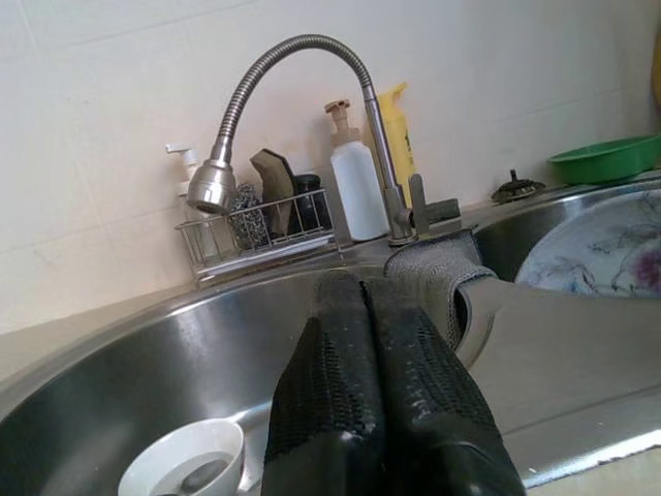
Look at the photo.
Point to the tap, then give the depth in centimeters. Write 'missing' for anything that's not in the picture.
(366, 76), 48.9 centimetres
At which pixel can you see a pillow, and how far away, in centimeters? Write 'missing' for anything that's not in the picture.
missing
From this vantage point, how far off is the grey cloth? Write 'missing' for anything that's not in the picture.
The grey cloth sits about 37.4 centimetres away.
